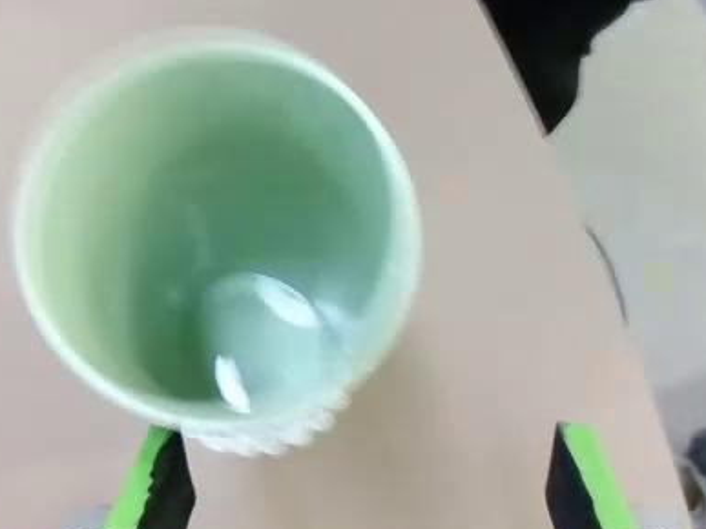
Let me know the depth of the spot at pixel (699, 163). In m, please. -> 1.247 m.
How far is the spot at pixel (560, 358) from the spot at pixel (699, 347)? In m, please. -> 1.033 m.
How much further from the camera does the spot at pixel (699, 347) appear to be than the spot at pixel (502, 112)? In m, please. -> 0.822 m.
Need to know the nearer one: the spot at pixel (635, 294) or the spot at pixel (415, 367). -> The spot at pixel (415, 367).
